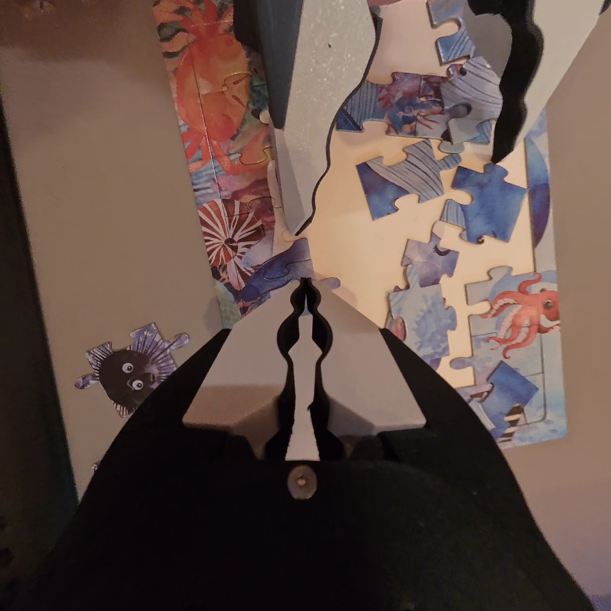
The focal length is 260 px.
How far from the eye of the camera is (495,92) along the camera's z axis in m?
0.153

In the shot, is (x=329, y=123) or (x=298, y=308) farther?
(x=298, y=308)

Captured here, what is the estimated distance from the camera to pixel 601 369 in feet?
0.573

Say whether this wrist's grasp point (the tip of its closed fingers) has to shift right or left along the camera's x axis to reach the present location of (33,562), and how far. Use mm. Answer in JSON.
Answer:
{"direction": "left", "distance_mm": 166}

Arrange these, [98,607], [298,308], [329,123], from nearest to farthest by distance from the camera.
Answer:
1. [98,607]
2. [329,123]
3. [298,308]

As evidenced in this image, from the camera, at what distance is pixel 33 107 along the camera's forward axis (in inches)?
5.72

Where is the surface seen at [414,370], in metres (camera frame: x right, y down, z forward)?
(0.034, 0.020, 0.079)

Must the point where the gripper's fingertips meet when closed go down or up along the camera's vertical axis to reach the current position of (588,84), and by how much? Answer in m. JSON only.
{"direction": "up", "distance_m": 0.118}

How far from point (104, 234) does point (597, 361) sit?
0.330m

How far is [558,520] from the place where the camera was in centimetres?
18.6

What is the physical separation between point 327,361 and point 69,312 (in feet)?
0.563

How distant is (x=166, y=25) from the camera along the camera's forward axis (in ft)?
0.470

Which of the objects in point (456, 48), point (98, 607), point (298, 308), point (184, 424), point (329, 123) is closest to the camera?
point (98, 607)

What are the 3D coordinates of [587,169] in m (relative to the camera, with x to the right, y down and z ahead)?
(0.176, -0.085, 0.160)

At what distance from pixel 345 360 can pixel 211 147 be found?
14.8 centimetres

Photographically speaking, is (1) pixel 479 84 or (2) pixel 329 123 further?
(1) pixel 479 84

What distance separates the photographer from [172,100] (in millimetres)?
148

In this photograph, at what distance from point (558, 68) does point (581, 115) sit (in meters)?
0.083

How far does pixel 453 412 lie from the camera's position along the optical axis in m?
0.067

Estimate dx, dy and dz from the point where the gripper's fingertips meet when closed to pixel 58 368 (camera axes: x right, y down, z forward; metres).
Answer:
(-0.157, 0.054, 0.009)

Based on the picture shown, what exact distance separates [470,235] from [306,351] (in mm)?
128

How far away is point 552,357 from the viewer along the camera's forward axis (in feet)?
0.567

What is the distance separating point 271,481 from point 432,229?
16.4 centimetres

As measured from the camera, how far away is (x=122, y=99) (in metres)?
0.147

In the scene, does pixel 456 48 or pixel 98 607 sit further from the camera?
pixel 456 48

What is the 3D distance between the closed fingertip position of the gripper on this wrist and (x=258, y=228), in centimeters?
4.4

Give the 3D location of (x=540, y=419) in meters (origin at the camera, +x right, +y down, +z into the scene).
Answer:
(0.162, 0.079, 0.177)
